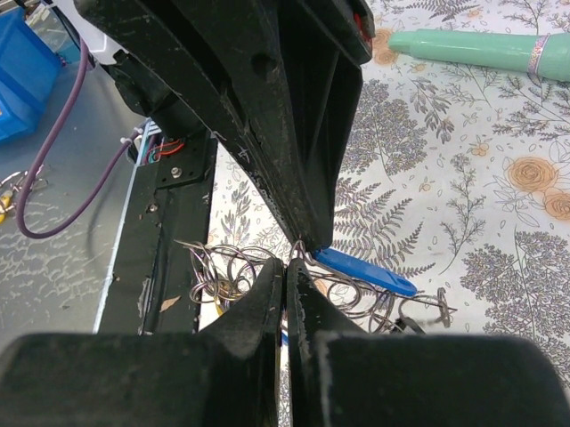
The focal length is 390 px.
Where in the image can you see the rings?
(218,271)

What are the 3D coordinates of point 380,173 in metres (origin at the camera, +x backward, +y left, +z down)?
(-0.407, -0.101, -0.042)

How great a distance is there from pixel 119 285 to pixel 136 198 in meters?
0.121

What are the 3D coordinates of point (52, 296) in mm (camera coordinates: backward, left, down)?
(-471, 286, 102)

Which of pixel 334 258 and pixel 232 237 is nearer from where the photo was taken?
pixel 334 258

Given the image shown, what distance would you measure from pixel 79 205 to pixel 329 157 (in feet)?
1.591

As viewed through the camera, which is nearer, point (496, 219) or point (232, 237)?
point (496, 219)

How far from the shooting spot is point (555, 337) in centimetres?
28.3

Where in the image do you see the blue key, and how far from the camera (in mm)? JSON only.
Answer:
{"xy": [366, 271], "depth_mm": 167}

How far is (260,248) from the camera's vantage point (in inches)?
15.96

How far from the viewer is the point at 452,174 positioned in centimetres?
38.0

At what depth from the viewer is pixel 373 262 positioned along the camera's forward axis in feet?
1.182

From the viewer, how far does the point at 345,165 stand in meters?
0.429

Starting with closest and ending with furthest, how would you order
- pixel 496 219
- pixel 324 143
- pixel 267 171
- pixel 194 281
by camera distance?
pixel 267 171
pixel 324 143
pixel 496 219
pixel 194 281

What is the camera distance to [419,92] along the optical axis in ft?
1.465

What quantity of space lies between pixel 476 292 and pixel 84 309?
415 millimetres

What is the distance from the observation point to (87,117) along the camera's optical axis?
25.81 inches

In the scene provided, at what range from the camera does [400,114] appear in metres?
0.439

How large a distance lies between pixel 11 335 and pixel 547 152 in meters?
0.623
